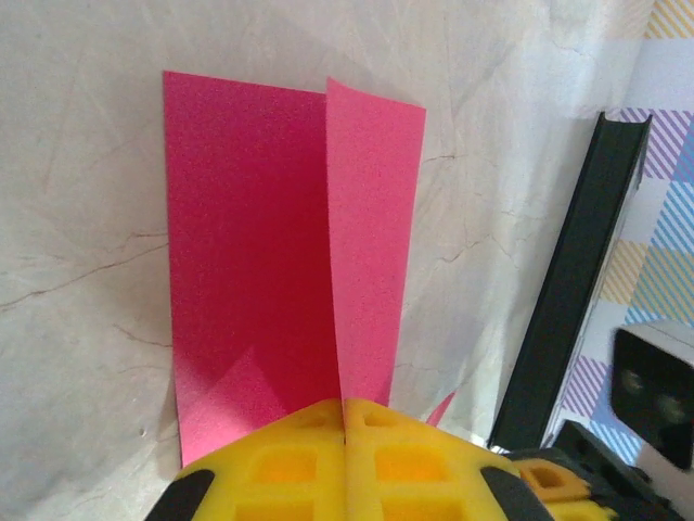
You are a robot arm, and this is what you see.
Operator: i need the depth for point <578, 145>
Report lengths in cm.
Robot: 38.1 cm.
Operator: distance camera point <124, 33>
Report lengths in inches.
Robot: 2.6 in.
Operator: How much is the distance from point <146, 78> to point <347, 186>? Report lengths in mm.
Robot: 61 mm.
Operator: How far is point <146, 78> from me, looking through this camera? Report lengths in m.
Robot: 0.070 m.
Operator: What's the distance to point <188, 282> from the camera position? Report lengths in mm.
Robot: 87 mm.
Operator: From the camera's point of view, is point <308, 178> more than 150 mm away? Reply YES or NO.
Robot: NO.
